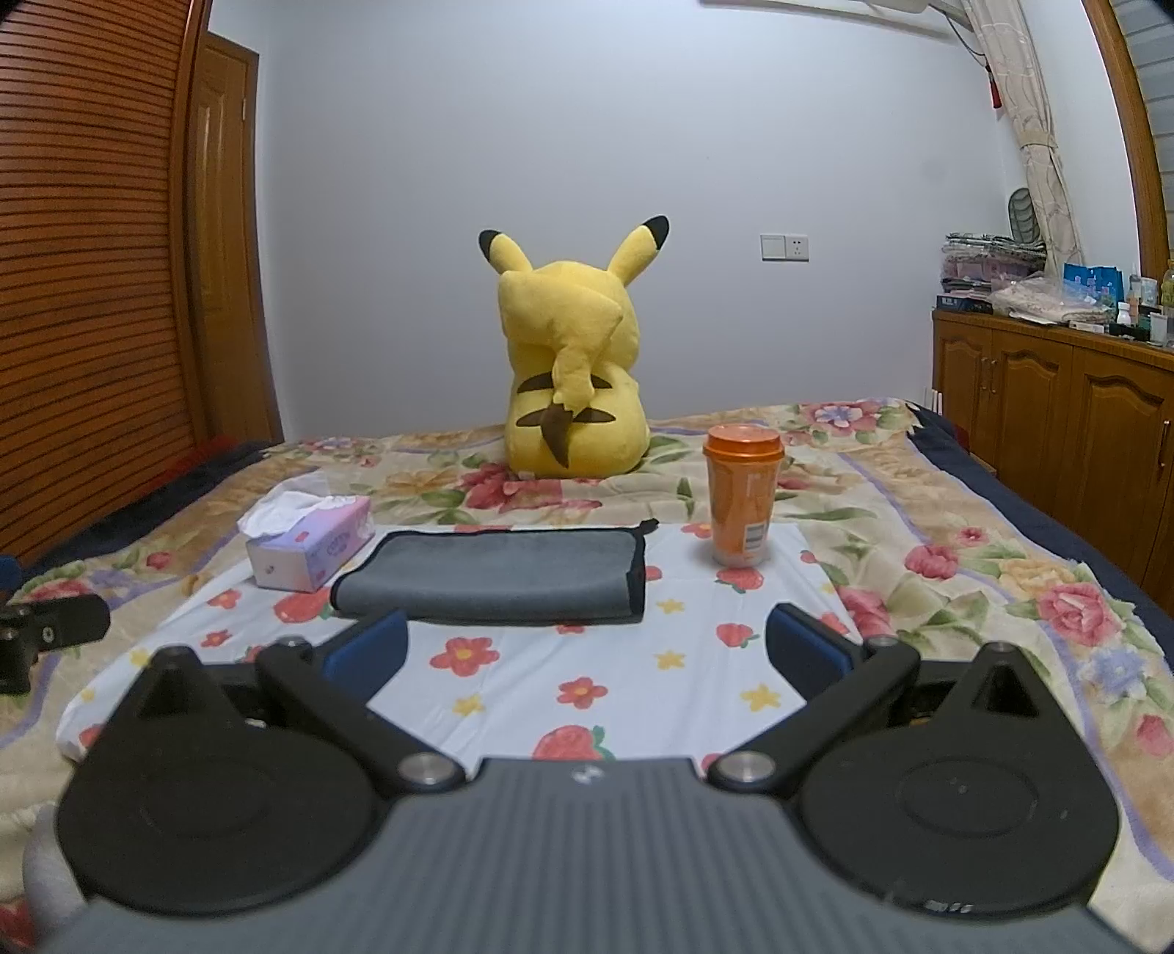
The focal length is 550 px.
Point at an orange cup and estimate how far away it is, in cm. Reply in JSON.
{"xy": [739, 495], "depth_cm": 51.9}
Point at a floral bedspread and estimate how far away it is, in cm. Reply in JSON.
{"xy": [954, 514], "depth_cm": 64.3}
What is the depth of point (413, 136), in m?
1.61
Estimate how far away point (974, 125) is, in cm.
137.2
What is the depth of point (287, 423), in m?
2.03
